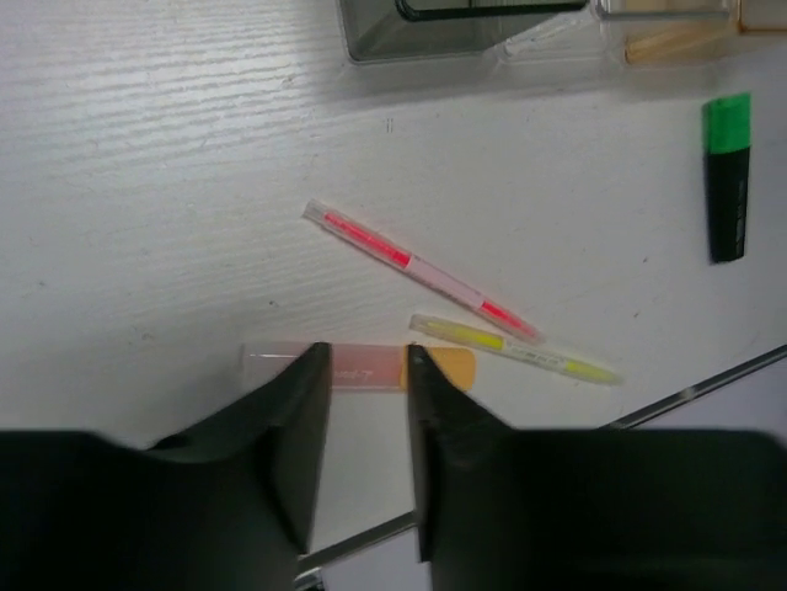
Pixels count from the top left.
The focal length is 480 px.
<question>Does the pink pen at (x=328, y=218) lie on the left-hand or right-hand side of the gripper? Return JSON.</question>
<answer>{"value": "left"}</answer>
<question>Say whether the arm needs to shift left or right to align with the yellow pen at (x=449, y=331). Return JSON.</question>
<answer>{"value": "right"}</answer>
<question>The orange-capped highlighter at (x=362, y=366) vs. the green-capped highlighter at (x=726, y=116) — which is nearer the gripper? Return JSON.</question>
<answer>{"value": "orange-capped highlighter"}</answer>
